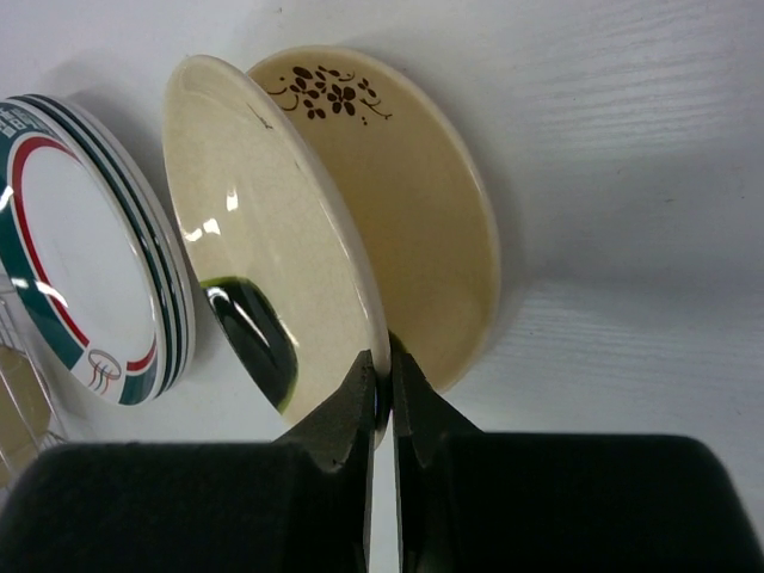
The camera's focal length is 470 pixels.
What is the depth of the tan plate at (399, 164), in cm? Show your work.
Actual span ≈ 12.1 cm
Edges: (322, 47), (484, 341)
Apparent span = sqrt((484 - 322)^2 + (341 - 47)^2) = 336 px
Distance = focal length * actual span / apparent span = 470 * 12.1 / 336 = 16.9 cm
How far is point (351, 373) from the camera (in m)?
0.12
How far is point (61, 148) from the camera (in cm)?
26.6
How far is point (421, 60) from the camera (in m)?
0.16
